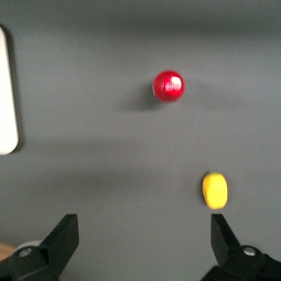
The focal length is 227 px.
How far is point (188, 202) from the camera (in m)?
0.525
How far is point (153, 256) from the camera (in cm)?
55.6
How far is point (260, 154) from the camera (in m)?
0.504
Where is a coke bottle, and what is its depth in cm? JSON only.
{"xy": [169, 86], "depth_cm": 30.0}
